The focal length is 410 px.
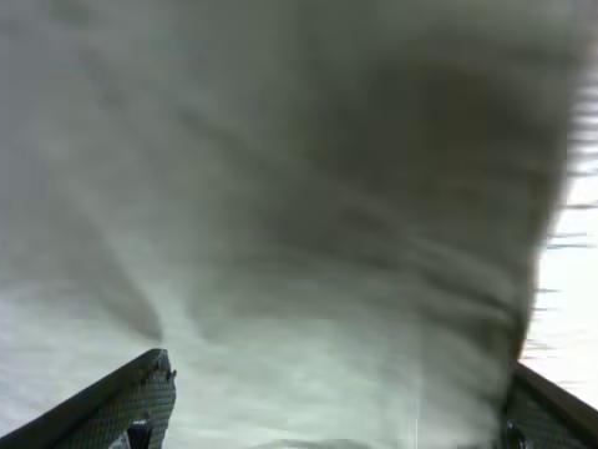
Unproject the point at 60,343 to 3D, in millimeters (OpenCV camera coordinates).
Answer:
(-69, 35, 122)

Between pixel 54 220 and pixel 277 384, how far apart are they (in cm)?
7.0

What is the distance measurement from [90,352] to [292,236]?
0.078 metres

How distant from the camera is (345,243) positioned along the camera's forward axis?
0.273 ft

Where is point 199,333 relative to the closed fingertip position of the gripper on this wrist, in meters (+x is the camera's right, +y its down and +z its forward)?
(-0.031, -0.006, 0.012)

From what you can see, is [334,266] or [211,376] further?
[211,376]

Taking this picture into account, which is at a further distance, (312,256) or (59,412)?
(312,256)

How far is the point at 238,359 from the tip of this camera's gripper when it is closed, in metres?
0.027

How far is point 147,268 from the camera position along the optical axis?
0.320 ft

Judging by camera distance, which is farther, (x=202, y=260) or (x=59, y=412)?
(x=202, y=260)

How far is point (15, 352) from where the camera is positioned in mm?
129

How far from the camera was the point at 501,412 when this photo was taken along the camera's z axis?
0.084 m

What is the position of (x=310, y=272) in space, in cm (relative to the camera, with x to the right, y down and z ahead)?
(0.3, 1.1, 8.9)

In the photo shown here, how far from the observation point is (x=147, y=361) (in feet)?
0.283

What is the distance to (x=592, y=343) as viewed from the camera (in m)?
0.083

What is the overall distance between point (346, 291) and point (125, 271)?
53mm

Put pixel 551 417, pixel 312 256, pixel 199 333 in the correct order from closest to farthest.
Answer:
pixel 551 417 < pixel 312 256 < pixel 199 333

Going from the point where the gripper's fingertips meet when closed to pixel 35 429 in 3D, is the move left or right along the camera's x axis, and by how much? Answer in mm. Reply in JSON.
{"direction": "left", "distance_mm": 44}

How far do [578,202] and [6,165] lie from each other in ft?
0.365

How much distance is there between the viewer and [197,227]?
8.8cm

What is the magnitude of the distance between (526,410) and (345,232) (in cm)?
4.7

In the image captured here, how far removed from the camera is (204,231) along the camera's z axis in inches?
3.48

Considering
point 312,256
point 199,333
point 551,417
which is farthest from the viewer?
point 199,333

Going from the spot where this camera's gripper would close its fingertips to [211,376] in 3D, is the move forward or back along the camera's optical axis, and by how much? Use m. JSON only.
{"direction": "forward", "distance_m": 0.022}

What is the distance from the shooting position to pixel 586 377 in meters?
0.089

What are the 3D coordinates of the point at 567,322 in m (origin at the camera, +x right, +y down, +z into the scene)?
(0.056, 0.021, 0.081)

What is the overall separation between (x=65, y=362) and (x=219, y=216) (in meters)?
0.081
